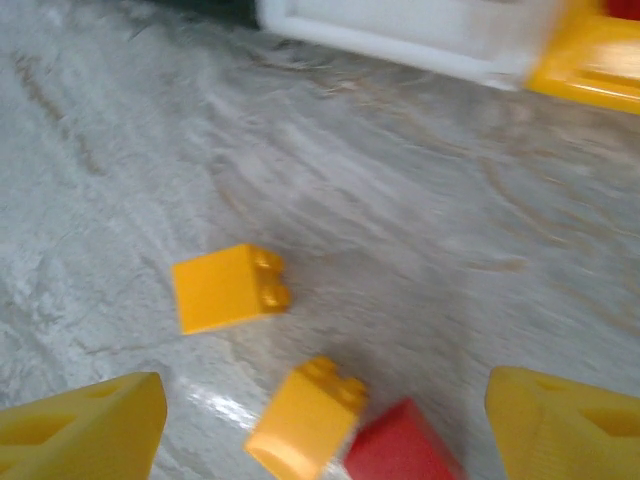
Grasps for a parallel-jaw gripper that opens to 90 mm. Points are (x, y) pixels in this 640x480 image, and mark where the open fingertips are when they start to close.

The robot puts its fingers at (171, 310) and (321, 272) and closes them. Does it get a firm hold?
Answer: Yes

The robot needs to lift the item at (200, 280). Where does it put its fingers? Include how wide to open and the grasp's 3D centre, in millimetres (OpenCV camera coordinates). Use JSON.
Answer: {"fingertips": [[232, 237], [253, 347]], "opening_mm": 55, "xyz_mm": [-38, 24, 190]}

